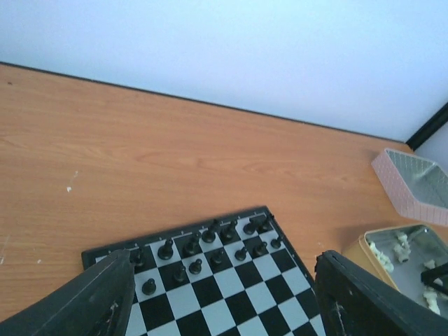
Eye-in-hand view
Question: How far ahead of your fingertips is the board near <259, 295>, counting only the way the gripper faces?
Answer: Roughly 175 mm.

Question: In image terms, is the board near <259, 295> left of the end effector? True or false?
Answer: False.

